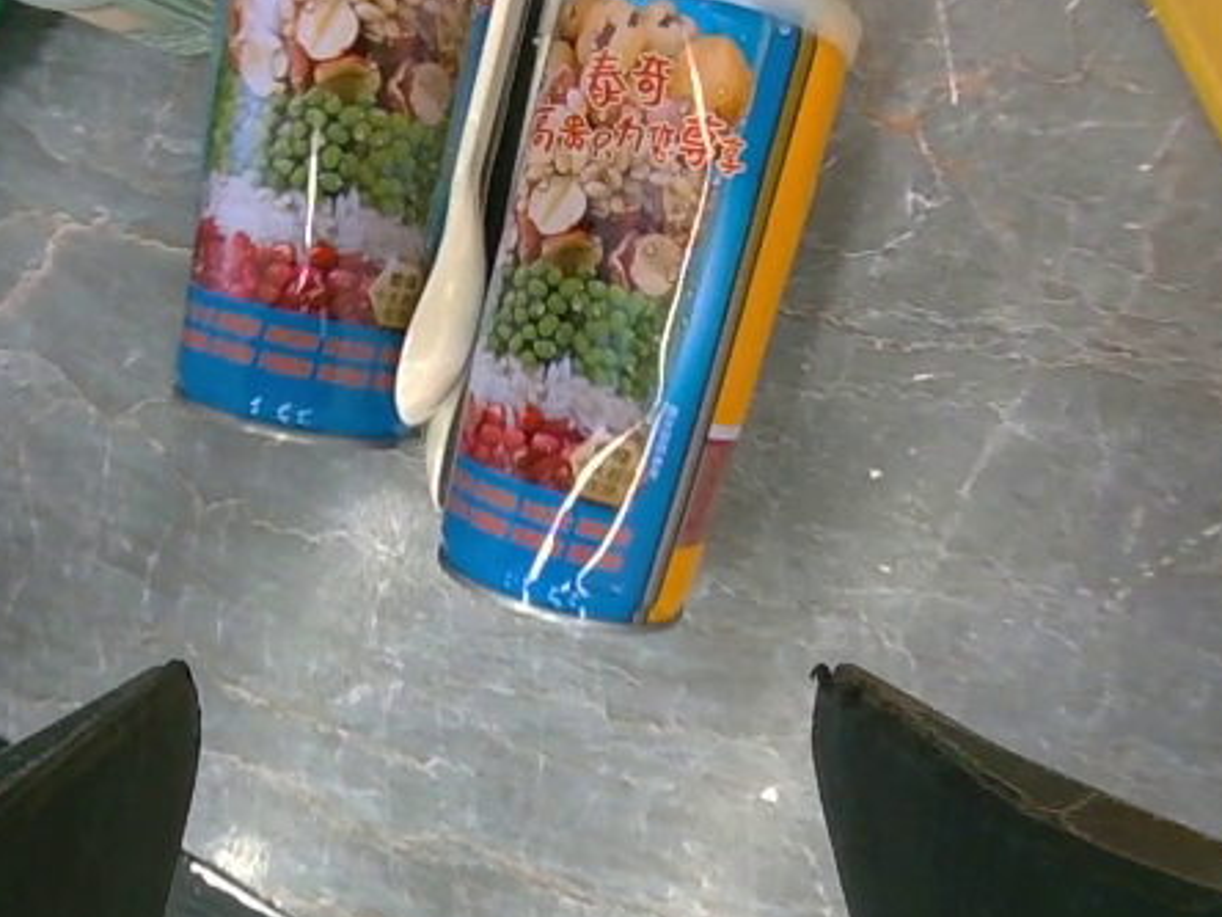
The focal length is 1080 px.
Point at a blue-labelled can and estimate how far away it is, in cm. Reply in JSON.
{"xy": [353, 15], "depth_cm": 22.4}
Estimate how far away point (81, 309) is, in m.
0.33
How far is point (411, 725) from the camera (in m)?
0.33
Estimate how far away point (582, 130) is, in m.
0.23
